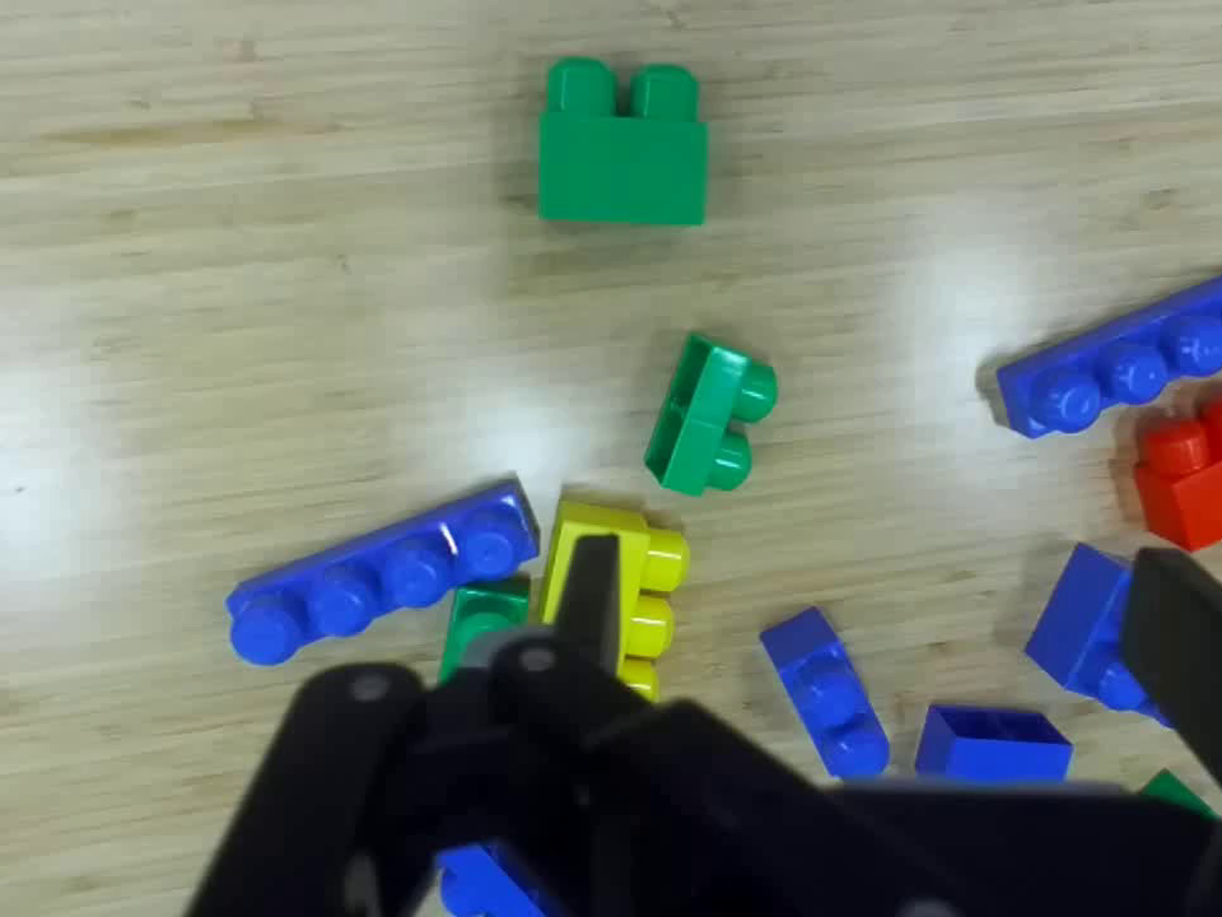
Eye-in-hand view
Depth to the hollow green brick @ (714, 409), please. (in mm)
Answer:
386
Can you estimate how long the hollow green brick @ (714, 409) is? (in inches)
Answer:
2.5
